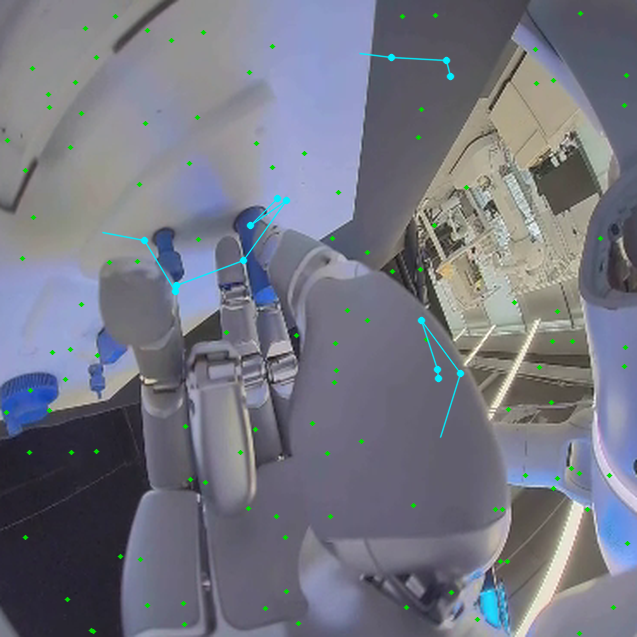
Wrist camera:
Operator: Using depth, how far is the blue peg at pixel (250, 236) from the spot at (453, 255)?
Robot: Around 323.0 cm, point to point.
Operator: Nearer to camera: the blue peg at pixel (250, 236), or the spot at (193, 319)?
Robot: the blue peg at pixel (250, 236)
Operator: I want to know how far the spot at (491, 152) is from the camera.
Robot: It's 176.7 cm away.
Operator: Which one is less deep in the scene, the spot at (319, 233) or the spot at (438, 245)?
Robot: Pretty sure it's the spot at (319, 233).
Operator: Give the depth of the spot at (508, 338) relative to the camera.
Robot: Estimated at 322.9 cm.
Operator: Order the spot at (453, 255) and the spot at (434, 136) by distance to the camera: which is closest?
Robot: The spot at (434, 136), by the look of it.
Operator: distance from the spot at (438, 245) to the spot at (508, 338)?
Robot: It comes to 214.7 cm.
